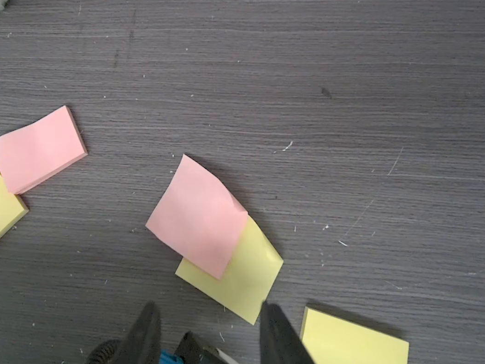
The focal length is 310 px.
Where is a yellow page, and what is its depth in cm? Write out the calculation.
Location: (240, 278)
Edge pixels: (213, 299), (259, 228)
Size in pixels = √((259 − 213)² + (299 − 228)²) = 85 px
Actual size ≈ 6.7 cm
Depth = focal length × actual size ÷ size in pixels = 310 × 6.7 ÷ 85 = 24.4 cm
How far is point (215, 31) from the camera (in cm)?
31.5
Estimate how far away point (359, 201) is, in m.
0.267
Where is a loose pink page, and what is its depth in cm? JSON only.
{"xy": [196, 216], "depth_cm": 26.5}
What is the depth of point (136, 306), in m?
0.271
